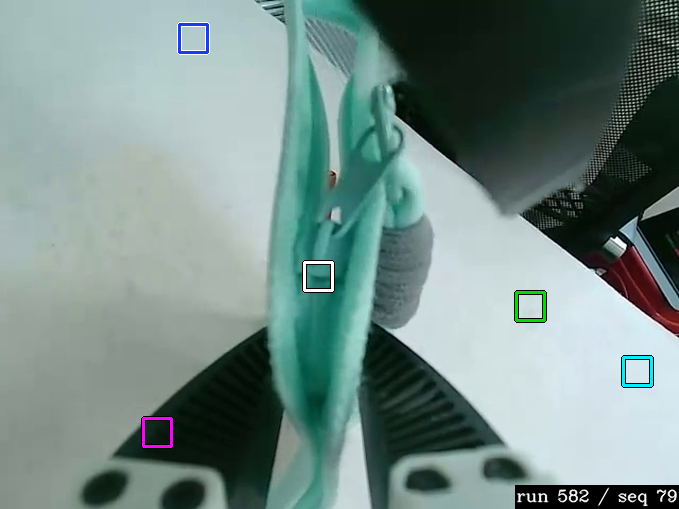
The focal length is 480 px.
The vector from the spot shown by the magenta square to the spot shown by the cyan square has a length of 0.454 metres.
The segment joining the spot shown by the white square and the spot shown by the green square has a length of 0.356 metres.
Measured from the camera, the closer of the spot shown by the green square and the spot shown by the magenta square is the spot shown by the magenta square.
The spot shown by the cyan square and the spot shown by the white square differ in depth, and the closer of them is the spot shown by the white square.
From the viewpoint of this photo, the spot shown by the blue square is 0.454 metres away.
